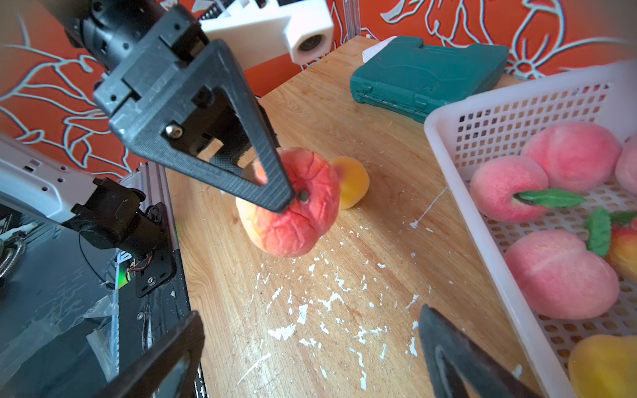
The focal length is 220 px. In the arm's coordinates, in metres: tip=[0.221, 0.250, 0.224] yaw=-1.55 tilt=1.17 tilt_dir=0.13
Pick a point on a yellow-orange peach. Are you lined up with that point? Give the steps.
Yellow-orange peach: at (352, 180)
Spot straight below the gripper: (361, 365)
Offset right in the image ≈ 0.020 m, after correcting for the viewing angle (in raw pixels, the point is left of the landing spot)
Offset up in the image ≈ 0.198 m
Image right, in the arm's axes = (cos(yaw), sin(yaw)) = (cos(-1.55), sin(-1.55)) = (0.021, -1.000)
Image up, in the arm's axes = (-sin(yaw), cos(yaw)) = (1.000, 0.021)
Move = offset right * image right + offset up * image up = 0.020 * (0.021, -1.000) + 0.198 * (1.000, 0.021) = (0.198, -0.016) m
Target = tip + move = (0.221, 0.250) + (0.198, -0.016) = (0.419, 0.234) m
Distance to move = sqrt(0.198^2 + (-0.016)^2) = 0.199 m
Lined up (within 0.02 m)? 0.199 >= 0.02, so no
